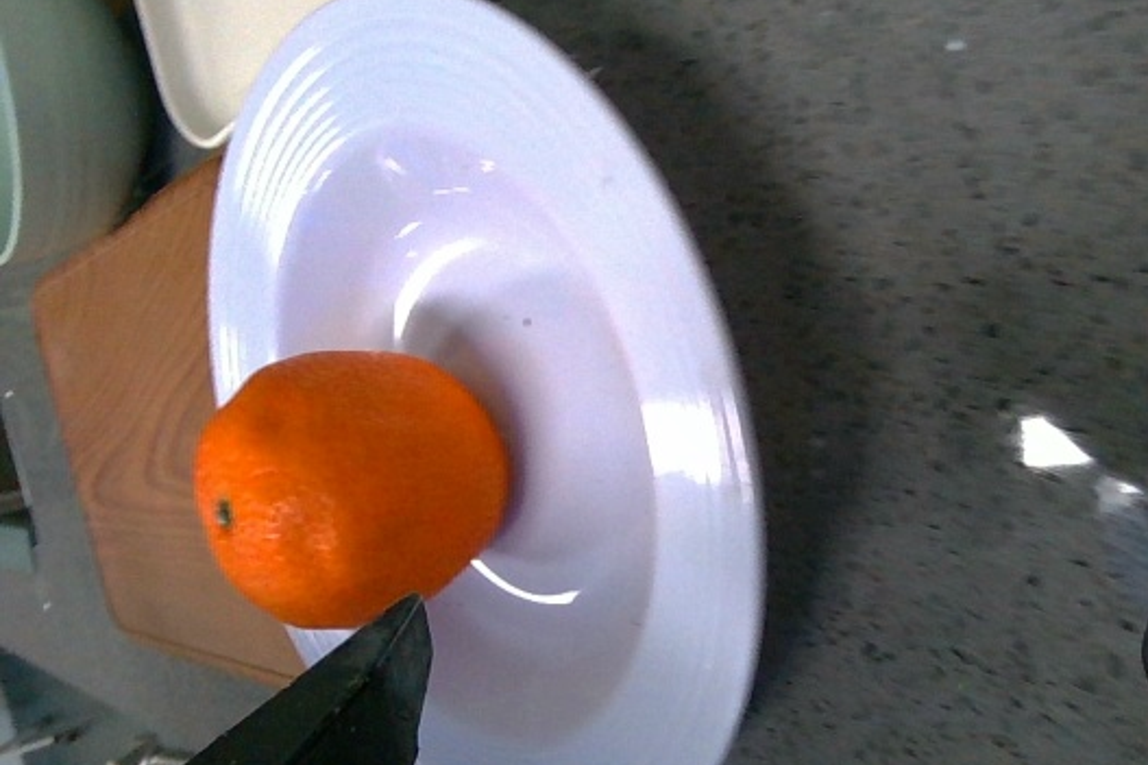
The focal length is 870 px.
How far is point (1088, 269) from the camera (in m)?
0.14
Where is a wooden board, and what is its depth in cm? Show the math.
Position in the image: (123, 308)
Edge pixels: (124, 225), (195, 658)
Span in the image = sqrt((195 - 124)^2 + (658 - 225)^2) = 439 px
Actual span: about 21.0 cm
Depth = focal length * actual span / span in the image = 870 * 21.0 / 439 = 41.6 cm
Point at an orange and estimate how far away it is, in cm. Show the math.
Position in the image: (351, 476)
Edge pixels: (210, 538), (491, 420)
Span in the image = sqrt((491 - 210)^2 + (538 - 420)^2) = 305 px
Actual span: about 7.2 cm
Depth = focal length * actual span / span in the image = 870 * 7.2 / 305 = 20.5 cm
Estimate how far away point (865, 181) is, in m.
0.16
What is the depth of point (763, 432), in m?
0.19
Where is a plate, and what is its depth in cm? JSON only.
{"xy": [438, 195], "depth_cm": 21.9}
